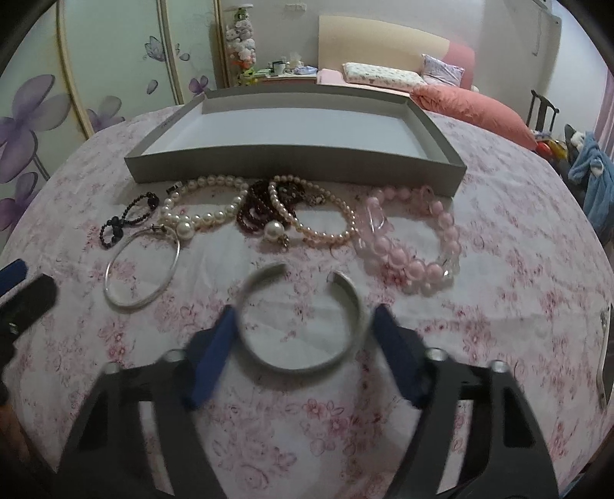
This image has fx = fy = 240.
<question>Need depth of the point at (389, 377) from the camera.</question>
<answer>The depth is 102 millimeters.</answer>
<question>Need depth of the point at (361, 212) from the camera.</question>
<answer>The depth is 166 millimeters.</answer>
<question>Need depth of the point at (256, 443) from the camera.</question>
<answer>The depth is 82 millimeters.</answer>
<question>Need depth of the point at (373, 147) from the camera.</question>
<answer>The depth is 228 millimeters.</answer>
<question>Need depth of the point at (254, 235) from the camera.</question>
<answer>The depth is 157 millimeters.</answer>
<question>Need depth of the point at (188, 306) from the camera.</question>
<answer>The depth is 125 millimeters.</answer>
